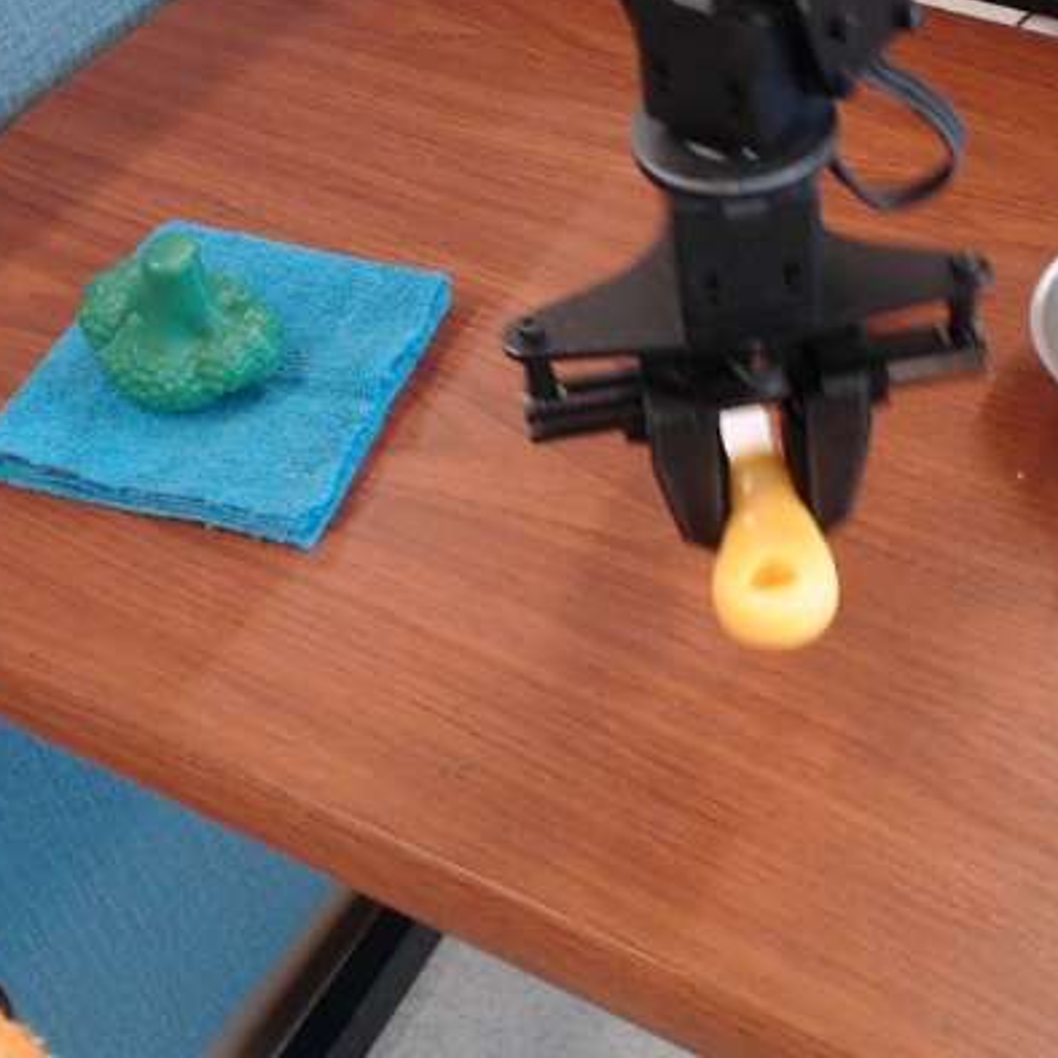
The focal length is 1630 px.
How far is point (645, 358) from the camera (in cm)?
34.5
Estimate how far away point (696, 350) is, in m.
0.33
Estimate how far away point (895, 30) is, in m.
0.30
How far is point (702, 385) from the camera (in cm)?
34.8
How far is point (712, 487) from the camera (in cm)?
35.8
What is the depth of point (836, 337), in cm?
34.6
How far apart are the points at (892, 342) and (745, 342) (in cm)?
4.0
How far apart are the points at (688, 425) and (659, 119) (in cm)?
7.0
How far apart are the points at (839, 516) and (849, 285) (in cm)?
6.0
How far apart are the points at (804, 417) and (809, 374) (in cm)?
2.3
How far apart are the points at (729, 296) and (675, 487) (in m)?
0.05
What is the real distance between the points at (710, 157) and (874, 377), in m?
0.07
